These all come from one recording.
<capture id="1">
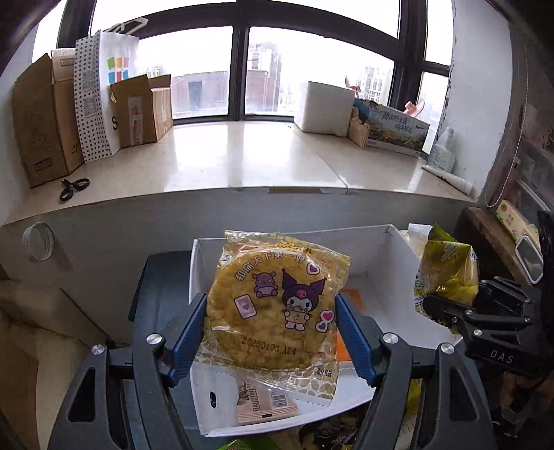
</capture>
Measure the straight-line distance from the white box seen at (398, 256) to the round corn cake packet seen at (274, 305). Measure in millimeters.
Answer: ~264 millimeters.
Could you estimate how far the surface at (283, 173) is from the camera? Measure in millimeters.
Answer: ~370 millimeters.
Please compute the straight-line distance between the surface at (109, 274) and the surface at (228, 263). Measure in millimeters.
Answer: ~449 millimeters.
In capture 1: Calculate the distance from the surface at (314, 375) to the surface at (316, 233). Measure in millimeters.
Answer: ~197 millimeters.
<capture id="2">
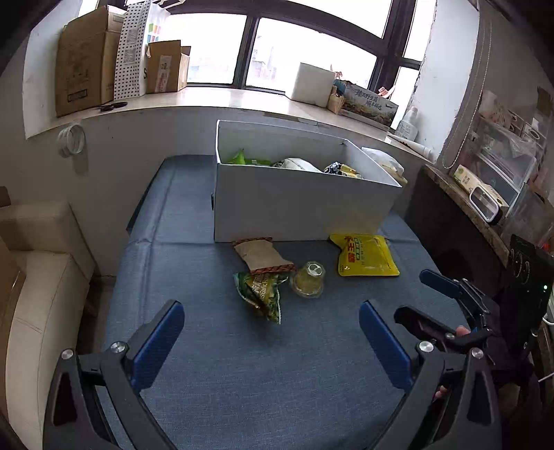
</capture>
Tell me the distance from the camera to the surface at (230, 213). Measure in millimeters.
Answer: ~262 millimeters.
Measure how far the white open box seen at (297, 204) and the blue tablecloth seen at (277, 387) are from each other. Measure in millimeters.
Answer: ~221 millimeters.
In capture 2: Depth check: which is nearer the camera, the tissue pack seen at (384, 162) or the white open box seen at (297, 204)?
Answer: The white open box.
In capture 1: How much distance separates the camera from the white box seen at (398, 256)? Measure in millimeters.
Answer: ~284 millimeters.
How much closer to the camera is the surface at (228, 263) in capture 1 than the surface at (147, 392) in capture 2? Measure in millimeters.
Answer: 27 millimeters.
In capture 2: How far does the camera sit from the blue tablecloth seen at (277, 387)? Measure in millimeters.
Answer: ~175 millimeters.
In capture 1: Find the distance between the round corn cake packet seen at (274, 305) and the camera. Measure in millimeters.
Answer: ~103 millimeters.
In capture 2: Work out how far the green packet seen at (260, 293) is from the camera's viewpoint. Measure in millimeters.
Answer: ~212 millimeters.
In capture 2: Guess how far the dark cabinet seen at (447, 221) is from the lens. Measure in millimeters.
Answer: ~912 millimeters.
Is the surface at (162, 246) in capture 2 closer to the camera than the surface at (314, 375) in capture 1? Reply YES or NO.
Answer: NO.
